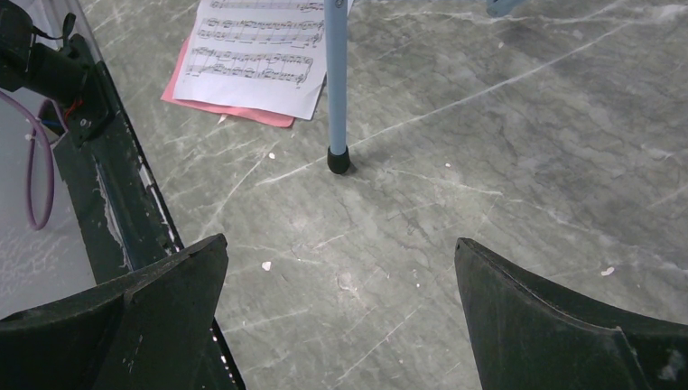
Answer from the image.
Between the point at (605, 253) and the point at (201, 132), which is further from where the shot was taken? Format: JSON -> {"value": "point at (201, 132)"}
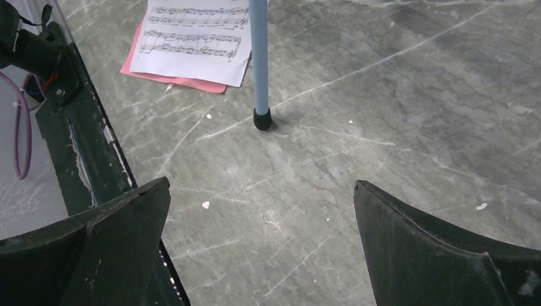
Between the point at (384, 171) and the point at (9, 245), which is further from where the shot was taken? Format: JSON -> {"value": "point at (384, 171)"}
